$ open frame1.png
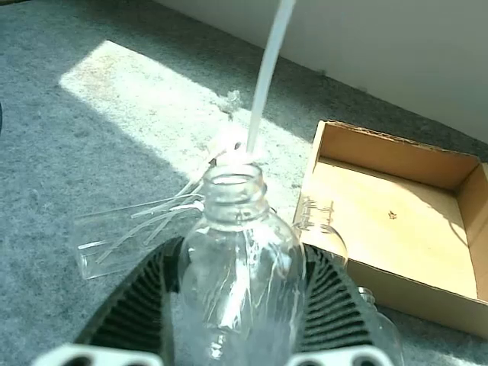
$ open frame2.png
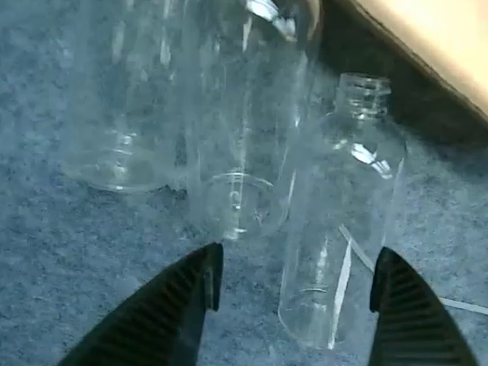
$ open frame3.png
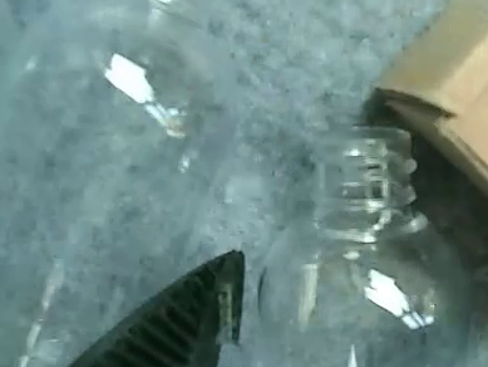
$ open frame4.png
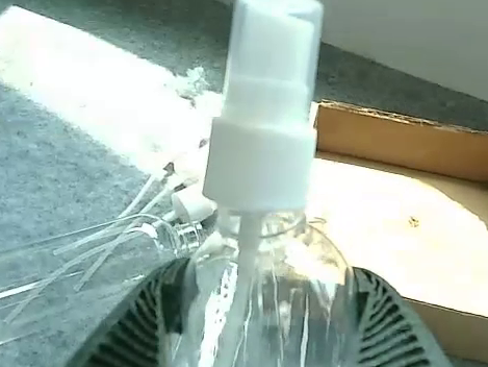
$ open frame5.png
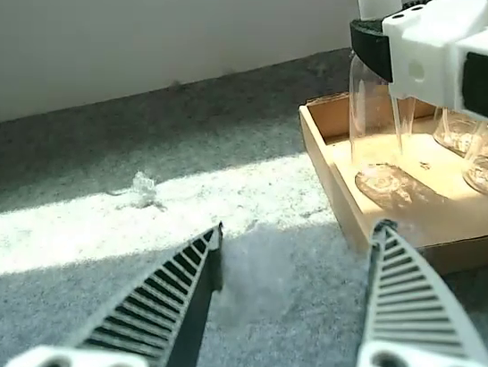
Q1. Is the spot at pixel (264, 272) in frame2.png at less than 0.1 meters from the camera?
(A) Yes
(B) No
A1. B

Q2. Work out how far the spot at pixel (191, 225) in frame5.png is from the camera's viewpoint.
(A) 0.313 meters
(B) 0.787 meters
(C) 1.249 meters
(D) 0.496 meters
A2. A

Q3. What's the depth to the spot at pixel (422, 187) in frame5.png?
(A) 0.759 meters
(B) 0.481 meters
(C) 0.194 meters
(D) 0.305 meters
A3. D

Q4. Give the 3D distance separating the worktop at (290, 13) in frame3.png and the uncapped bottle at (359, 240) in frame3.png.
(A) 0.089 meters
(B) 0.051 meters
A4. B

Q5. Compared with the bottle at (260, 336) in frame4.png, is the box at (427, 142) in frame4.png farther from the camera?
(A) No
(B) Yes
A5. B

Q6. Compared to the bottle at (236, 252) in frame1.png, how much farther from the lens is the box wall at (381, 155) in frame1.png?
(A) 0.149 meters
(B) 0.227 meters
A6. B

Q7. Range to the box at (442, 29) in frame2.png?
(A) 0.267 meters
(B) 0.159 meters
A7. B

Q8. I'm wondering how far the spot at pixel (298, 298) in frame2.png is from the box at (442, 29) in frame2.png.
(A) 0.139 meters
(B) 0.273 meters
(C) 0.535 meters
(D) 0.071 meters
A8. A

